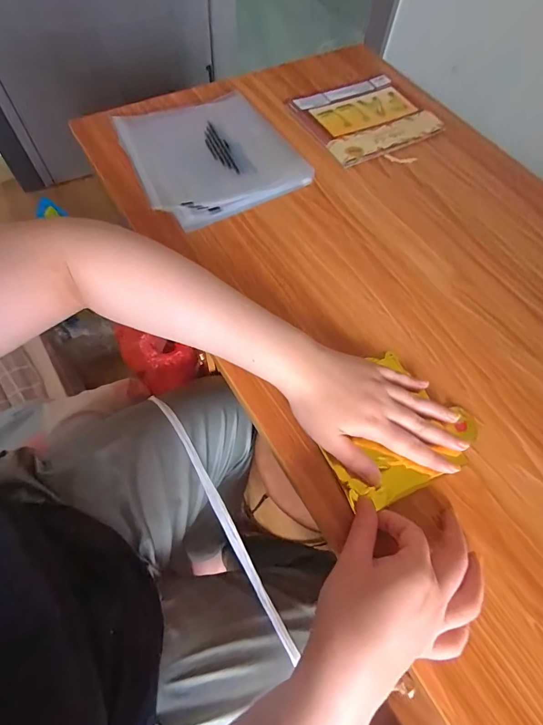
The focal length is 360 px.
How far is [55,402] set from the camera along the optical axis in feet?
2.007

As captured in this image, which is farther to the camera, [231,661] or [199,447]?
[199,447]

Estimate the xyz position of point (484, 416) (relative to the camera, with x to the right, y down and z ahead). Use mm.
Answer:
(213, 54, 356)

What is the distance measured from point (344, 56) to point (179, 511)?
2.750 feet

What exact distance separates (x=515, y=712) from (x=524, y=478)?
17.3 cm

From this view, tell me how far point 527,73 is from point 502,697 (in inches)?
42.06

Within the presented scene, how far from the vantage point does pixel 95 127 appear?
501mm

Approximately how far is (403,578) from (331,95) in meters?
0.660

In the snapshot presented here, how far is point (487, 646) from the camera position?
10.93 inches

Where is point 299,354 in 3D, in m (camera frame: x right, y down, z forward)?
(0.025, -0.007, 0.317)

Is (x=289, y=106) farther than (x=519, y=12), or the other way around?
(x=519, y=12)

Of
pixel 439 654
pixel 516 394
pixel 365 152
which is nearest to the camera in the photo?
pixel 439 654

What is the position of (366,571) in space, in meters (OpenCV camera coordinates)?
(0.065, 0.144, 0.246)

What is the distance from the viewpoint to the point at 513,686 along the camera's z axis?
0.872 ft

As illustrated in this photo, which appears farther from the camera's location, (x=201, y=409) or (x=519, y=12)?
(x=519, y=12)

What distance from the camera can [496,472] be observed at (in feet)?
1.092

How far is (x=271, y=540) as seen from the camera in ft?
2.471

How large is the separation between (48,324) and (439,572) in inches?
14.58

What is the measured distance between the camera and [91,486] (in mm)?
456

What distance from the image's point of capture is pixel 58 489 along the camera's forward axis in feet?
1.465

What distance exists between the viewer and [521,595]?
293 millimetres

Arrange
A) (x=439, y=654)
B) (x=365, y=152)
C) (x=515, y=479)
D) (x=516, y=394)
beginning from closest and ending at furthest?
(x=439, y=654) → (x=515, y=479) → (x=516, y=394) → (x=365, y=152)

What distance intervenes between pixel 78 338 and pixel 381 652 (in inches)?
42.61
